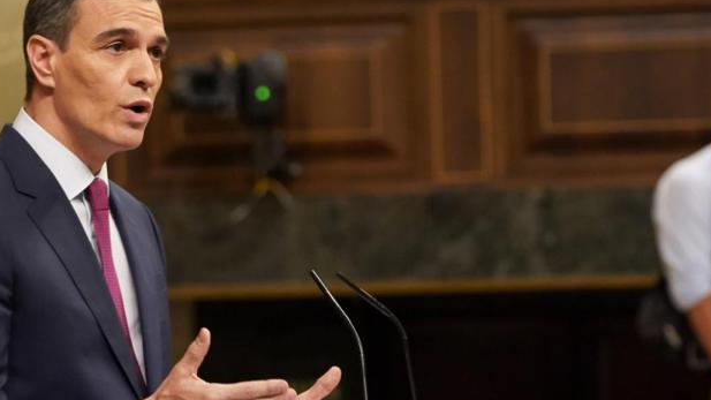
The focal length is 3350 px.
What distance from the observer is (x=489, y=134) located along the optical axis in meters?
11.7

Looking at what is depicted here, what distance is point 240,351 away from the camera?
12.5 metres

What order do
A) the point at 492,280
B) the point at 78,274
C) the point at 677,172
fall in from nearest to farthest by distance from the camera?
the point at 78,274 < the point at 677,172 < the point at 492,280

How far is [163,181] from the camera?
11878 millimetres

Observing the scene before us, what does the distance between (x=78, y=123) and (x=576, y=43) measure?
8118 mm

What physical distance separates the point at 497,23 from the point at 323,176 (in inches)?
32.1

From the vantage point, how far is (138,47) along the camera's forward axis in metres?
3.68

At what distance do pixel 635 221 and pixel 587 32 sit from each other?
72cm

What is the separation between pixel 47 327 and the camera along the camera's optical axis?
137 inches

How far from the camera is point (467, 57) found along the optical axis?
1176 centimetres

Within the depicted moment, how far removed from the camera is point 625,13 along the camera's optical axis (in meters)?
11.7

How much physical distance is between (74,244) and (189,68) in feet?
25.8

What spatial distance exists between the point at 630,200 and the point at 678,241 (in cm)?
252

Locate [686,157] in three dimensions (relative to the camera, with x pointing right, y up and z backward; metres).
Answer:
(1.15, 0.15, -11.66)

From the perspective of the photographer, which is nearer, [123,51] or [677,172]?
[123,51]

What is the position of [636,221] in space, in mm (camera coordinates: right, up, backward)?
(963, -75, -11477)

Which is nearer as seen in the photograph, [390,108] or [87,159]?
[87,159]

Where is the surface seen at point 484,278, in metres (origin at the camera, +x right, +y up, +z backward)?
(0.44, -0.27, -11.54)

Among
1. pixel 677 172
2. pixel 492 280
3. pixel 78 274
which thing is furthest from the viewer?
pixel 492 280

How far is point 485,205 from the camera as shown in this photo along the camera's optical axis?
11.6 metres

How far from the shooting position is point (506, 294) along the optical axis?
12522 mm

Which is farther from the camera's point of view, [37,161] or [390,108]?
[390,108]

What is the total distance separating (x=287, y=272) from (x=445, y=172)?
65 centimetres
